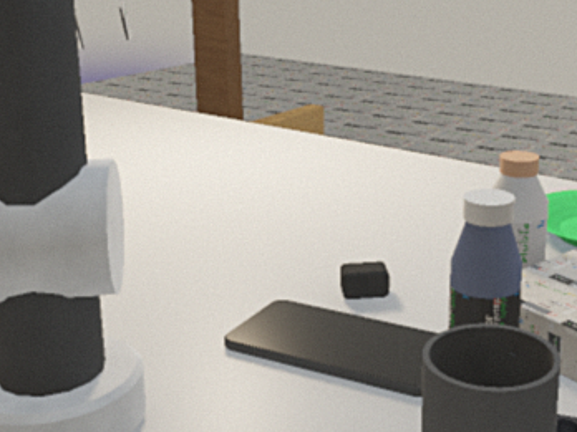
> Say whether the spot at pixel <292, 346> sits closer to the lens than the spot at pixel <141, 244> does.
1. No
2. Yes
2. Yes
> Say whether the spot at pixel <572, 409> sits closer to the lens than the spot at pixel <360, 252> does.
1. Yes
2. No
1. Yes
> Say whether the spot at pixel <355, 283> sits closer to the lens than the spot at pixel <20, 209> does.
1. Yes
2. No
2. No
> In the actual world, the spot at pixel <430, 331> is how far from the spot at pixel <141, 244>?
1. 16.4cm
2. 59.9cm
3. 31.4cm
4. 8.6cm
3. 31.4cm
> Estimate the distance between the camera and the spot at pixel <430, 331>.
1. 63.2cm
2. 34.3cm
1. 63.2cm
